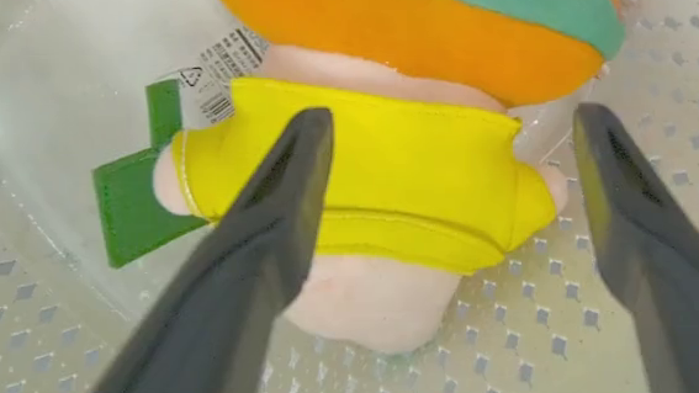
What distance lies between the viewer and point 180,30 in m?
0.263

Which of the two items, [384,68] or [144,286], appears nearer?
[384,68]

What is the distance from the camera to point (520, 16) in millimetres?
171

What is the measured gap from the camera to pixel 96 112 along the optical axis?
10.90 inches

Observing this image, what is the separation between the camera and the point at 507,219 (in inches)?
7.69

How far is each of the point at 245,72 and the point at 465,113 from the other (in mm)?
116

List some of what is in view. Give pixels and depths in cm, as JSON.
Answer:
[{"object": "yellow plush", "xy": [400, 190], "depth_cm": 18.1}, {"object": "orange burger plush", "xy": [388, 19], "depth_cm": 17.6}]

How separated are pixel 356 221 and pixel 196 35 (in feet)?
0.424

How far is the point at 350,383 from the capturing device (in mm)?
228

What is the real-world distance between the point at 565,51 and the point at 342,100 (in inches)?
2.80

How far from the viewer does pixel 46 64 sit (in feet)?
0.887

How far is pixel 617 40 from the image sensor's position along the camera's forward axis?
18.5 cm

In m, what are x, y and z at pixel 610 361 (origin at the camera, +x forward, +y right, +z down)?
(0.160, 0.069, 0.045)

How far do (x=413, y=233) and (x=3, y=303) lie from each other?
16.7cm

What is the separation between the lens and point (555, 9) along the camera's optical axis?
0.561ft

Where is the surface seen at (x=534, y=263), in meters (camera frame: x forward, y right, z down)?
(0.208, 0.063, 0.024)

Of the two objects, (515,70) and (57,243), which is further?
(57,243)

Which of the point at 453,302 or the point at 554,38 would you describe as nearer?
the point at 554,38
